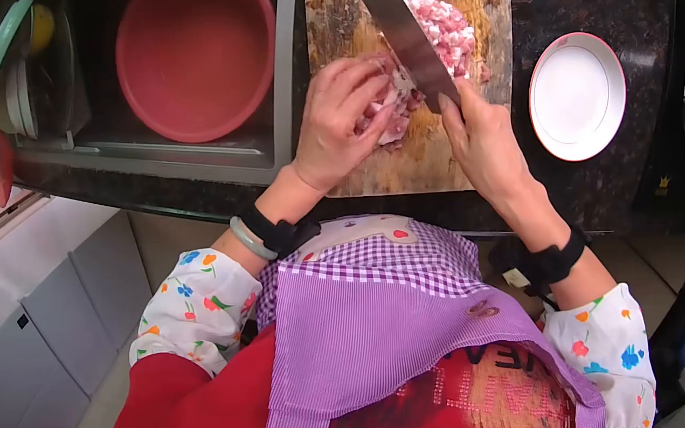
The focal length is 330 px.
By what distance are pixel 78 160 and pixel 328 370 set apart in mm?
608

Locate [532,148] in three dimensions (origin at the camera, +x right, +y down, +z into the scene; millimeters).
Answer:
(270, -86, 407)

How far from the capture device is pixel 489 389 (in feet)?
0.550

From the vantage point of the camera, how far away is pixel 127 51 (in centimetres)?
44.8

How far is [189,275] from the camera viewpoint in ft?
0.962

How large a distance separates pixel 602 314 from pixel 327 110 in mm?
331

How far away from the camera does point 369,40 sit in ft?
1.120

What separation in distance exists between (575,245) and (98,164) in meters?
0.693

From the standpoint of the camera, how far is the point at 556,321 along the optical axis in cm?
26.3

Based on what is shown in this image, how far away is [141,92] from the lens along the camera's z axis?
1.622 ft

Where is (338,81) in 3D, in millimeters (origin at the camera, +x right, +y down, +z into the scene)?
(-5, -130, 307)

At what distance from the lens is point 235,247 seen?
0.329m

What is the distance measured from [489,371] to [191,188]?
1.488 feet

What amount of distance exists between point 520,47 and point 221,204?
476mm

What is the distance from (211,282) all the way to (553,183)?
0.480m

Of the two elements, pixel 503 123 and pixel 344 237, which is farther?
pixel 344 237

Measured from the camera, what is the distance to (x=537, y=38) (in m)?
0.334

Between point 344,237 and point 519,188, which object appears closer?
point 519,188

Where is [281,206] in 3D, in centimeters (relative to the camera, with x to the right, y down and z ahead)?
(-6.2, -0.7, 33.7)

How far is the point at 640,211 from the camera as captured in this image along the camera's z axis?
447 millimetres
